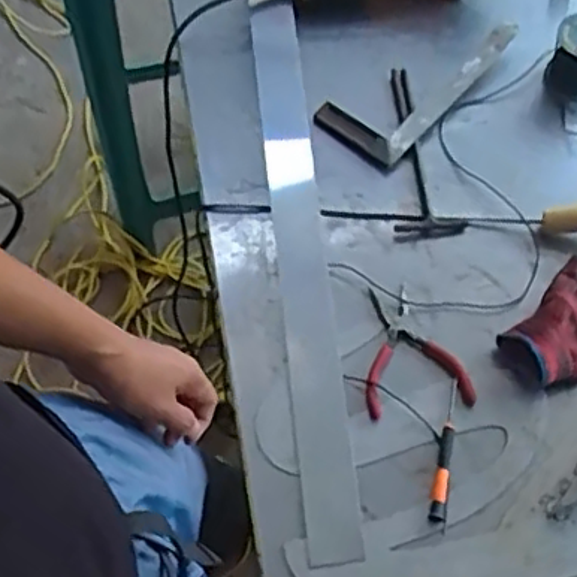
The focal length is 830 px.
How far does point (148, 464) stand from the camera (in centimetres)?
67.4

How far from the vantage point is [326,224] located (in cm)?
93.2

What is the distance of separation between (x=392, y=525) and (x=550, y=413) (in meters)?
0.196

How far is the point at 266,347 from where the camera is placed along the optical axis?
83.5cm

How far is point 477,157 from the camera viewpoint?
95.2 centimetres

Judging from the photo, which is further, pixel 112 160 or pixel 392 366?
pixel 112 160

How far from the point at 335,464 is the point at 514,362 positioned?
0.687ft

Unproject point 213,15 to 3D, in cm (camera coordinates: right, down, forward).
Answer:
(-9.0, -33.3, 108.7)

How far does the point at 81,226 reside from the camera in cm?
181.1

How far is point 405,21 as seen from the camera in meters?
1.056

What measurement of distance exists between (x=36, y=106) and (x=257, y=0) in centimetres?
110.2

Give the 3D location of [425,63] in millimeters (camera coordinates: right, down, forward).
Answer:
(166, -268, 1024)

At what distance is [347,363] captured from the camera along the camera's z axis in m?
0.843

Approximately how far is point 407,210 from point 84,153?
1.186m

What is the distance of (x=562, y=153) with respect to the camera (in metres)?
0.958

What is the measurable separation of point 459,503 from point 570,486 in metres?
0.105

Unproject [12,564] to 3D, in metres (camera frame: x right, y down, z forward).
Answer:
(-0.124, 0.125, 0.378)

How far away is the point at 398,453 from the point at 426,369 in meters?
0.100

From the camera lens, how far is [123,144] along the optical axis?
162.4cm

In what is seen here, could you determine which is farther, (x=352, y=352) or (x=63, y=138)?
(x=63, y=138)

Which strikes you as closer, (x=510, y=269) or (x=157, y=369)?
(x=157, y=369)

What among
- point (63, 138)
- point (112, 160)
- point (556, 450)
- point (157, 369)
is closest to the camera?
point (157, 369)

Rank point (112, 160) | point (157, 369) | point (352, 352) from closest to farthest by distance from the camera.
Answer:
point (157, 369)
point (352, 352)
point (112, 160)
